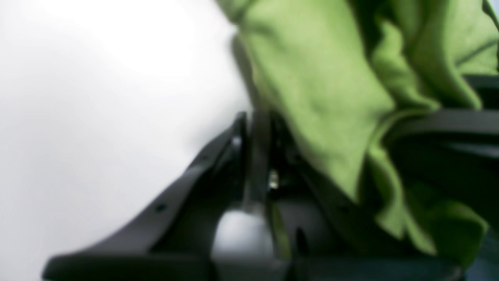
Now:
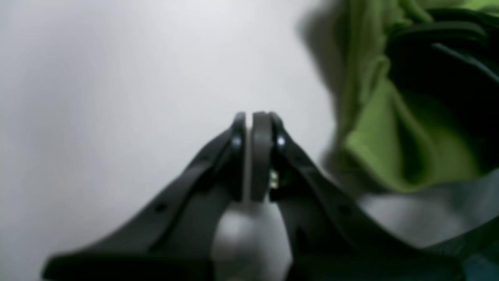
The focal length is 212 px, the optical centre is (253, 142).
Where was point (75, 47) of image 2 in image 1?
out of view
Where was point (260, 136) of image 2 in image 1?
moved
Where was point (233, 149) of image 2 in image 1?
on the gripper
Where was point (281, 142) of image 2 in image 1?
on the gripper
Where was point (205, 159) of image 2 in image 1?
on the gripper
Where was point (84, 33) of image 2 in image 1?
out of view
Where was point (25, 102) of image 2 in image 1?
out of view
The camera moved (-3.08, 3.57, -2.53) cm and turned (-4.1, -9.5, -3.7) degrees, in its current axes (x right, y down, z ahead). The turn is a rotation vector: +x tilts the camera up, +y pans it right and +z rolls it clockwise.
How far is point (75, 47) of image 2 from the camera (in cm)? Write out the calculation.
Same point in image 1: out of view, so can't triangulate
Estimated depth ≈ 10.0 cm
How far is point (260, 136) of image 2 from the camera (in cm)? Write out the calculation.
Same point in image 1: it moved, so can't triangulate
Estimated depth ≈ 9.2 cm
